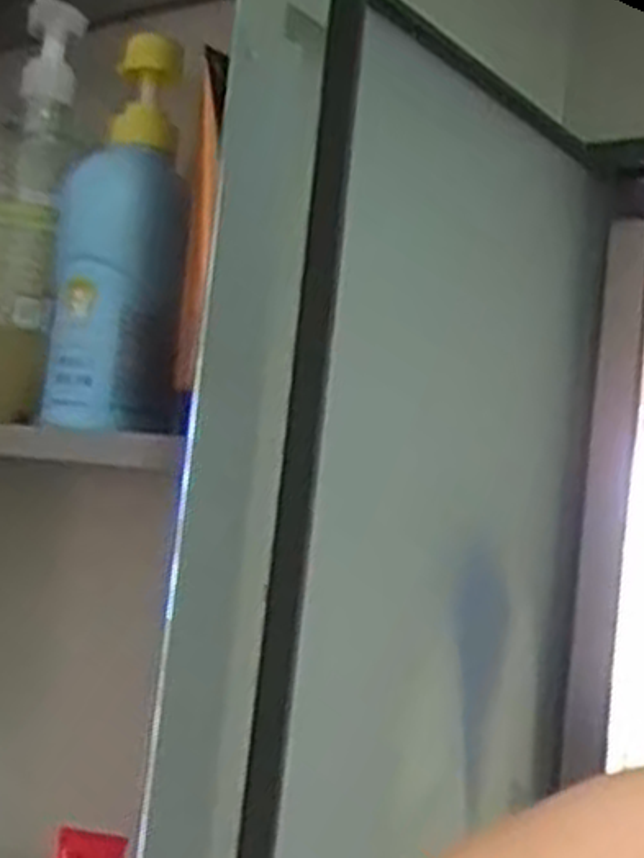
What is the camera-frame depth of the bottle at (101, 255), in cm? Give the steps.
Edges: (144, 31), (104, 431)
Real span across the view ≈ 22.1 cm
Span in the image = sqrt((144 - 104)^2 + (431 - 31)^2) = 402 px
Focal length ≈ 1200 px
Depth = focal length * real span / span in the image = 1200 * 22.1 / 402 = 66.0 cm
